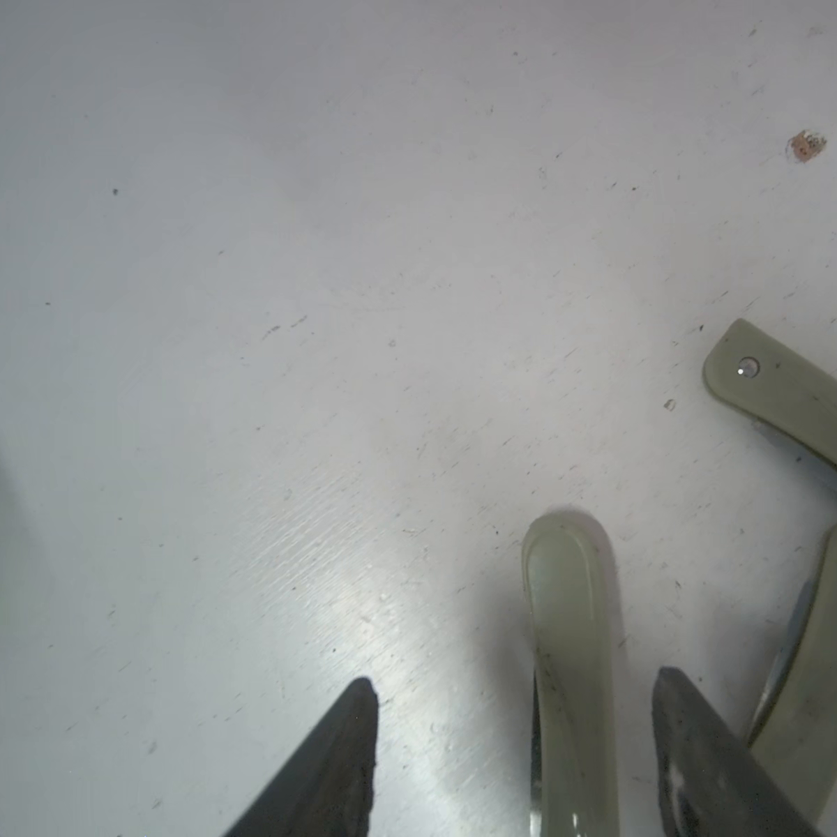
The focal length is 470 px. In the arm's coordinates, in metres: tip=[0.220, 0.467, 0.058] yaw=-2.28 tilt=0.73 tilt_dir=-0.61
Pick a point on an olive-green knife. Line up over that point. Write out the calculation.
Olive-green knife: pixel (568, 651)
Spot straight below the gripper: (497, 661)
Error right in the picture ≈ 0.019 m
Error up in the picture ≈ 0.003 m
Picture right, in the arm's axes = (cos(yaw), sin(yaw)) = (cos(-2.28), sin(-2.28)) = (-0.651, -0.759)
Picture up, in the arm's axes = (-sin(yaw), cos(yaw)) = (0.759, -0.651)
Move = error right * picture right + error up * picture up = 0.019 * (-0.651, -0.759) + 0.003 * (0.759, -0.651) = (-0.010, -0.016) m
Goal = tip + move = (0.220, 0.467) + (-0.010, -0.016) = (0.210, 0.451) m
Distance to move = sqrt((-0.010)^2 + (-0.016)^2) = 0.019 m
Lined up before the move (within 0.02 m)? 0.019 < 0.02, so yes
